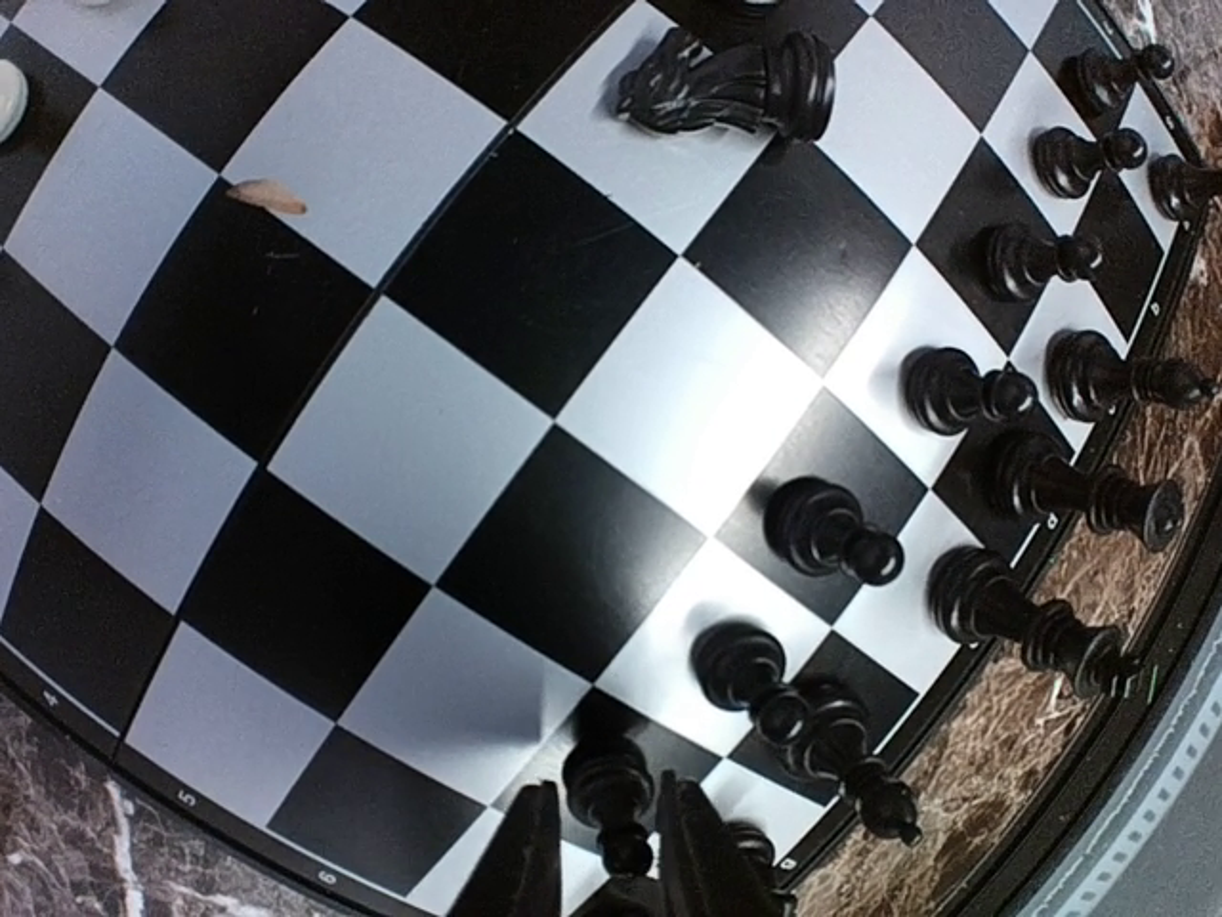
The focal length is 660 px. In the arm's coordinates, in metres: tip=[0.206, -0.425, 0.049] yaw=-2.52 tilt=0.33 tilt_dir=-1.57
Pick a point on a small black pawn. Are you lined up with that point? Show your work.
Small black pawn: at (816, 530)
Where the gripper would land: (601, 782)
Error right in the picture ≈ 0.035 m
Error up in the picture ≈ 0.040 m
Picture right, in the arm's axes = (cos(yaw), sin(yaw)) = (cos(-2.52), sin(-2.52)) = (-0.813, -0.582)
Picture up, in the arm's axes = (-sin(yaw), cos(yaw)) = (0.582, -0.813)
Move = error right × picture right + error up × picture up = 0.035 × (-0.813, -0.582) + 0.040 × (0.582, -0.813) = (-0.005, -0.053) m
Target = tip + move = (0.206, -0.425) + (-0.005, -0.053) = (0.201, -0.478) m
Distance to move = √((-0.005)² + (-0.053)²) = 0.053 m
Lined up (within 0.02 m)? 0.053 ≥ 0.02, so no
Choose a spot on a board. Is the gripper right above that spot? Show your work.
Board: at (388, 478)
Where the gripper would land: (601, 782)
Error right in the picture ≈ -0.030 m
Error up in the picture ≈ 0.051 m
Picture right, in the arm's axes = (cos(yaw), sin(yaw)) = (cos(-2.52), sin(-2.52)) = (-0.813, -0.582)
Picture up, in the arm's axes = (-sin(yaw), cos(yaw)) = (0.582, -0.813)
Move = error right × picture right + error up × picture up = -0.030 × (-0.813, -0.582) + 0.051 × (0.582, -0.813) = (0.054, -0.024) m
Target = tip + move = (0.206, -0.425) + (0.054, -0.024) = (0.260, -0.449) m
Distance to move = √(0.054² + (-0.024)²) = 0.059 m
Lined up (within 0.02 m)? 0.059 ≥ 0.02, so no
